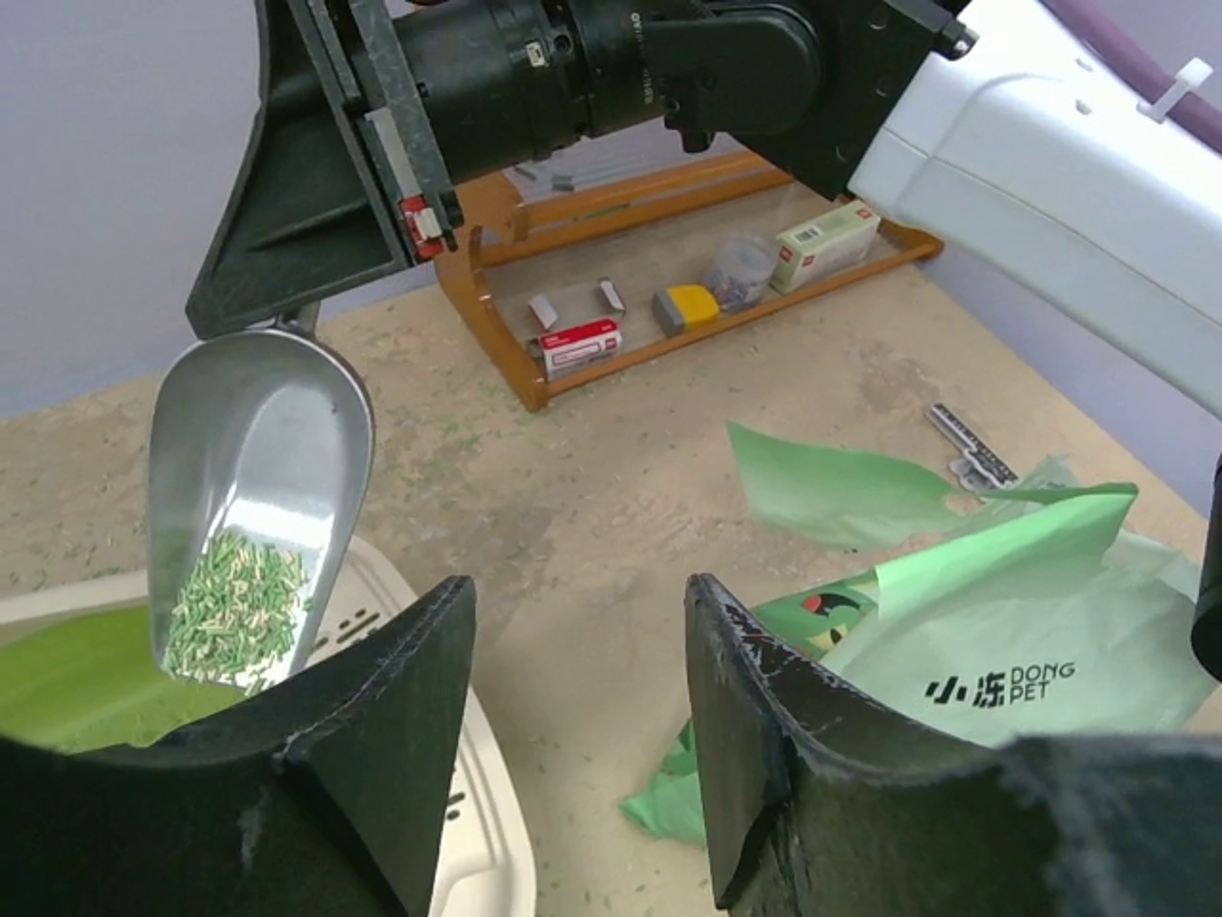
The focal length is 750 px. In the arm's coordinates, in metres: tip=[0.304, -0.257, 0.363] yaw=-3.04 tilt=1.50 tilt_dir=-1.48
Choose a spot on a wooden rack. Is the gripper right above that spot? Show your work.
Wooden rack: pixel (506, 230)
Spot straight below the gripper: (537, 882)
Error right in the picture ≈ -0.047 m
Error up in the picture ≈ 0.369 m
Picture right, in the arm's axes = (cos(yaw), sin(yaw)) = (cos(-3.04), sin(-3.04)) = (-0.995, -0.101)
Picture up, in the arm's axes = (-sin(yaw), cos(yaw)) = (0.101, -0.995)
Move = error right · picture right + error up · picture up = -0.047 · (-0.995, -0.101) + 0.369 · (0.101, -0.995) = (0.084, -0.362) m
Target = tip + move = (0.304, -0.257) + (0.084, -0.362) = (0.388, -0.619) m
Distance to move = √(0.084² + (-0.362)²) = 0.372 m
Lined up (within 0.02 m)? 0.372 ≥ 0.02, so no
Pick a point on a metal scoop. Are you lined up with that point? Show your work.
Metal scoop: pixel (260, 444)
Spot straight below the gripper: (537, 882)
Error right in the picture ≈ -0.120 m
Error up in the picture ≈ 0.112 m
Picture right, in the arm's axes = (cos(yaw), sin(yaw)) = (cos(-3.04), sin(-3.04)) = (-0.995, -0.101)
Picture up, in the arm's axes = (-sin(yaw), cos(yaw)) = (0.101, -0.995)
Move = error right · picture right + error up · picture up = -0.120 · (-0.995, -0.101) + 0.112 · (0.101, -0.995) = (0.131, -0.099) m
Target = tip + move = (0.304, -0.257) + (0.131, -0.099) = (0.435, -0.356) m
Distance to move = √(0.131² + (-0.099)²) = 0.164 m
Lined up (within 0.02 m)? 0.164 ≥ 0.02, so no
